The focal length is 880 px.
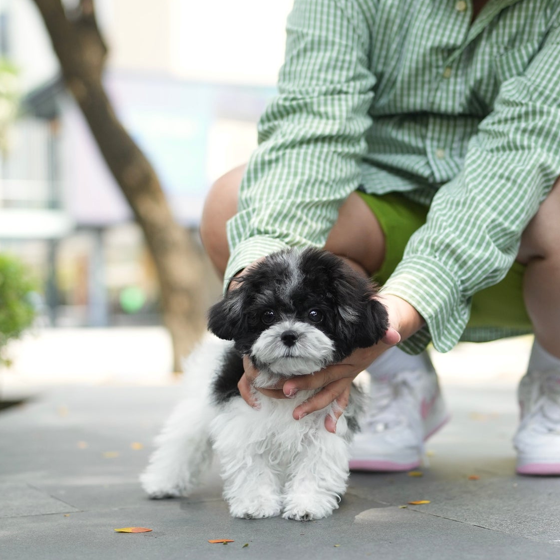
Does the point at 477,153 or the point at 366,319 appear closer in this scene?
the point at 366,319

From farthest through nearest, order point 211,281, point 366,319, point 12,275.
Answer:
point 211,281
point 12,275
point 366,319

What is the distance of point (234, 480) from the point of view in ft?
8.40

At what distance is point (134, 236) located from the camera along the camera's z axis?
1247 inches

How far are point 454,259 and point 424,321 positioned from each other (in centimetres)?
20

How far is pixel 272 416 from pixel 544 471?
1.06 m

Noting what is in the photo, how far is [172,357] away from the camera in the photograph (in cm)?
901

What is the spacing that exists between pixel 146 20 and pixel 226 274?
29.4 meters

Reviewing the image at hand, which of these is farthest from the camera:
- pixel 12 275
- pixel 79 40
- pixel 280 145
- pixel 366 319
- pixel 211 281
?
pixel 211 281

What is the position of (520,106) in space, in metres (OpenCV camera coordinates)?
(0.79, -0.57, 2.87)

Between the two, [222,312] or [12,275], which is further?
[12,275]

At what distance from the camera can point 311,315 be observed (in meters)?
2.32

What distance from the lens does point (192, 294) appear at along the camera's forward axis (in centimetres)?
863

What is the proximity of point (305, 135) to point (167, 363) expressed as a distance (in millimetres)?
9129

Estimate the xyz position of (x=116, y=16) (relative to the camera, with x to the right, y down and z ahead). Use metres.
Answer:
(-5.57, -8.98, 30.30)

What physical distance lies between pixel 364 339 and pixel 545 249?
3.02 feet

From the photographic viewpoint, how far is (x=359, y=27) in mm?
3047

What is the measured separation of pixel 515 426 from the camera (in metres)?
4.52

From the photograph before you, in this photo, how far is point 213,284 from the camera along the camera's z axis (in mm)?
27373

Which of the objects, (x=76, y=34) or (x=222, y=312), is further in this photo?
(x=76, y=34)

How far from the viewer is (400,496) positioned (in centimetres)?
274

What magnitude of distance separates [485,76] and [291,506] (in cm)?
163

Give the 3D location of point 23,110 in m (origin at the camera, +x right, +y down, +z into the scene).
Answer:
(-10.87, -7.17, 37.75)
